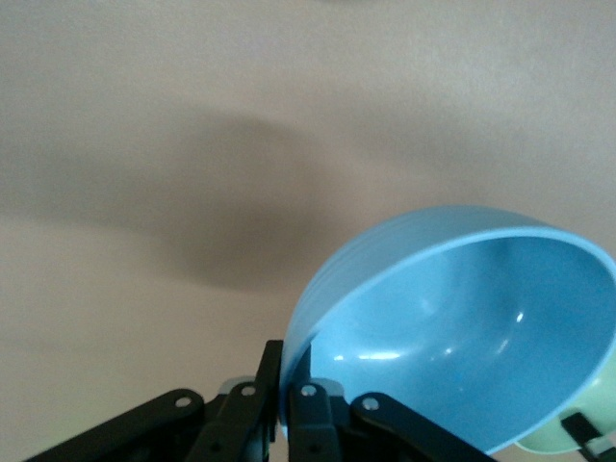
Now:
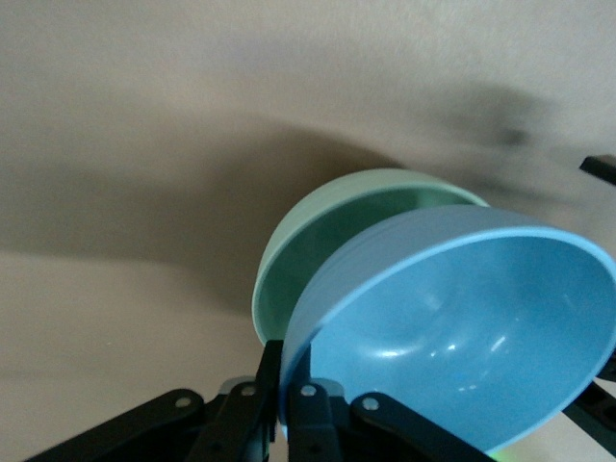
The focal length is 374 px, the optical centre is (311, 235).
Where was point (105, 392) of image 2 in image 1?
hidden
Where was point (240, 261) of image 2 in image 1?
hidden
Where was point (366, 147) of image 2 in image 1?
hidden
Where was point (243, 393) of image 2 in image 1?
on the gripper
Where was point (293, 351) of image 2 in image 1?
on the gripper
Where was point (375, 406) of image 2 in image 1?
on the gripper
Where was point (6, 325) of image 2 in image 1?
hidden
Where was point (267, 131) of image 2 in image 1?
hidden
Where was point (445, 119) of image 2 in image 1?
hidden
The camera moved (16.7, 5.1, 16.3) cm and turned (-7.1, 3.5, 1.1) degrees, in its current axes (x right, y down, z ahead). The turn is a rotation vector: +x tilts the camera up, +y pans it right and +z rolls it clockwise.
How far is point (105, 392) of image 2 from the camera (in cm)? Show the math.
Match in image 1: hidden, so can't triangulate
Estimated depth ≈ 26.8 cm
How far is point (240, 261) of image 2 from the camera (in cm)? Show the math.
Match in image 1: hidden, so can't triangulate
Estimated depth ≈ 22.4 cm
